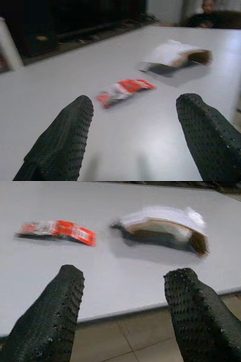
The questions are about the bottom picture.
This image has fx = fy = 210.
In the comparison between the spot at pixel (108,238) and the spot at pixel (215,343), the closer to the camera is the spot at pixel (215,343).
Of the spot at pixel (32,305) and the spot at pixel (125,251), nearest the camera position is the spot at pixel (32,305).
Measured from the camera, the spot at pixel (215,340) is 2.5 in away.
